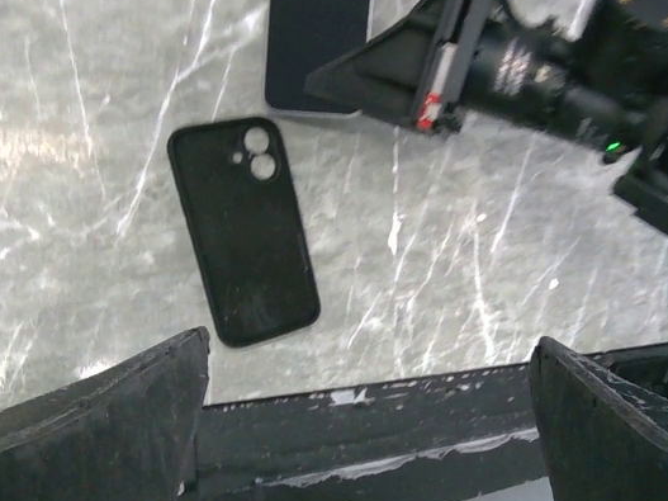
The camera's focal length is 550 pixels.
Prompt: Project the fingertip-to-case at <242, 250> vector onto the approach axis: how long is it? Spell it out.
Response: Seventeen centimetres.

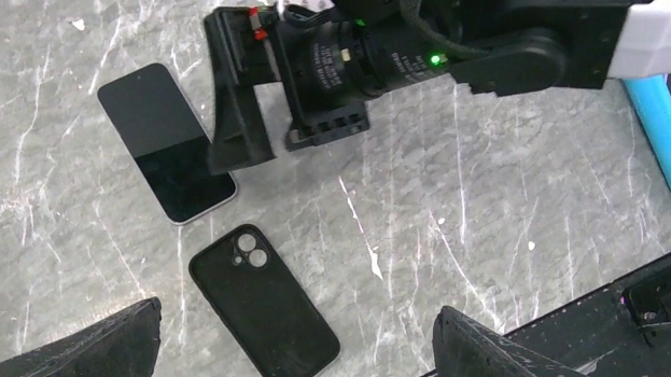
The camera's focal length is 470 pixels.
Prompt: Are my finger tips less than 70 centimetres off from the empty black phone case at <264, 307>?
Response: Yes.

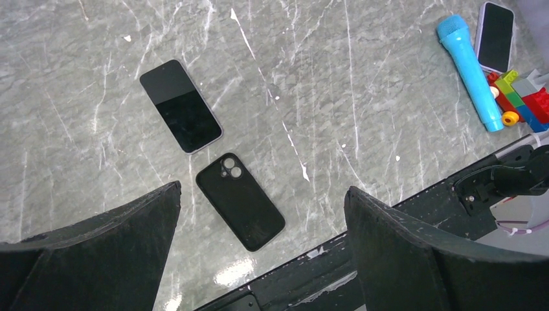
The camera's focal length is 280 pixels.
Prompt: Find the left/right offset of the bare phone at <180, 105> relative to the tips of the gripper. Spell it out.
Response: Fourteen centimetres left.

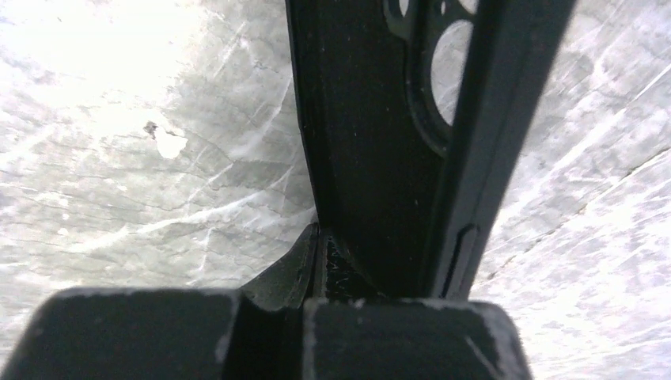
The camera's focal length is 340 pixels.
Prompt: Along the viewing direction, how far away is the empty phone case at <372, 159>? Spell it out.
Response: Ten centimetres.

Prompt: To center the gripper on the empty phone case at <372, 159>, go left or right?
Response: Right.

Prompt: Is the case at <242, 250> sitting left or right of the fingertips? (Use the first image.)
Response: Left.

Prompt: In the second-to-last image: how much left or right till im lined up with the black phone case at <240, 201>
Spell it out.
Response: Five centimetres left.

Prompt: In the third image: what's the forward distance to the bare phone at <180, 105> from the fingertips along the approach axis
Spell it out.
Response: Twenty-six centimetres.

